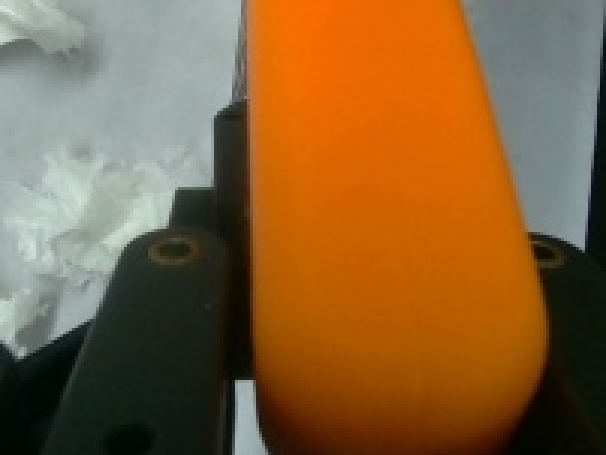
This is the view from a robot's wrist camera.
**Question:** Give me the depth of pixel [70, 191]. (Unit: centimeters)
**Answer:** Approx. 17 cm.

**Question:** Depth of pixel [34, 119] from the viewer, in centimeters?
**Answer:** Approx. 18 cm.

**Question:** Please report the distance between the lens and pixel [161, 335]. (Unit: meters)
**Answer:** Approx. 0.07 m.

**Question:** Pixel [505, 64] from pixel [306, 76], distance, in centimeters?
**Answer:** Approx. 15 cm.

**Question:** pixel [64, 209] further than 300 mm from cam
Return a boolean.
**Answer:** False

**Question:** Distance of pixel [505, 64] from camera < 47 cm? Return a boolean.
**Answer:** True

